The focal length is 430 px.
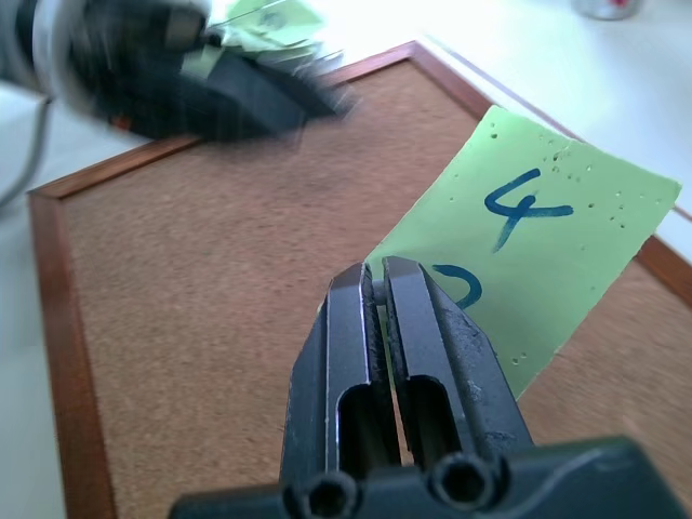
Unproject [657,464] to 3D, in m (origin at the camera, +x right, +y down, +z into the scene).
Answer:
(0.133, 0.085, 0.176)

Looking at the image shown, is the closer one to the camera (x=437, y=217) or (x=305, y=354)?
(x=305, y=354)

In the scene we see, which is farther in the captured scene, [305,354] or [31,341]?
[31,341]

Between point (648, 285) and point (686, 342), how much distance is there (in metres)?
0.032

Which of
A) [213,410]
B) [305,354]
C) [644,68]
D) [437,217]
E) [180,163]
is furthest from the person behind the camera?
[644,68]

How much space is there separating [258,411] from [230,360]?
0.028m

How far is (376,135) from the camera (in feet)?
0.948

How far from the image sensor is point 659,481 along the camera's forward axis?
0.134 ft

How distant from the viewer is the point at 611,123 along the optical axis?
31.2cm

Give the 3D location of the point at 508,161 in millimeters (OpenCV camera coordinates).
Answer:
(50, -29, 125)

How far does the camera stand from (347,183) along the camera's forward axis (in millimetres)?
264

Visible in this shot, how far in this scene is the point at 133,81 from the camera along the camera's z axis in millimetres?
162

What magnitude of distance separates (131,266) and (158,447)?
0.098 meters

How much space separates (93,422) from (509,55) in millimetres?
389

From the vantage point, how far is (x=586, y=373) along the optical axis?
0.644ft

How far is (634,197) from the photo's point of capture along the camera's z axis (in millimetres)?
107

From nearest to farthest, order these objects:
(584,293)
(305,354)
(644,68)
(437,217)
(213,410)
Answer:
(305,354) < (584,293) < (437,217) < (213,410) < (644,68)

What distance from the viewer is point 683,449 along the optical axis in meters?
0.180

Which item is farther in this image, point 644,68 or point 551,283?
point 644,68

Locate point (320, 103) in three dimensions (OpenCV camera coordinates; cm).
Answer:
(-0.8, -6.3, 17.0)

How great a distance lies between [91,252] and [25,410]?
0.276ft

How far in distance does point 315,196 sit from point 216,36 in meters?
0.106

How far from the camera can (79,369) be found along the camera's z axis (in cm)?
19.6
